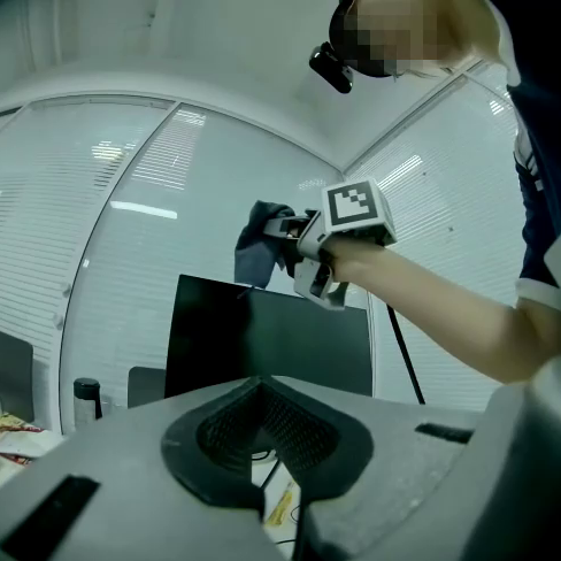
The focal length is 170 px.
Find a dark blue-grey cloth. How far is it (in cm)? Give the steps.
Pixel: (256, 250)
Opposite edges: (253, 285), (270, 202)
Size in the image = sqrt((270 - 253)^2 + (285 - 202)^2) = 85 px
True size ≈ 14.3 cm
Depth = focal length * true size / size in the image = 170 * 14.3 / 85 = 28.6 cm
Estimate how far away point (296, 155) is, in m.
0.961
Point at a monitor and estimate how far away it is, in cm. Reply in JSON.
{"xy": [230, 331], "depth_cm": 35.1}
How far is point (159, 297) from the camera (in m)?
0.480
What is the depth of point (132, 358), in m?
0.410
